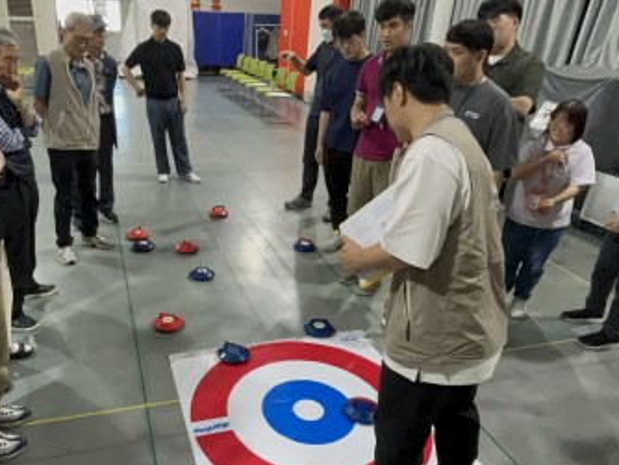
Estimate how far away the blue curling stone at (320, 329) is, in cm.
334.8
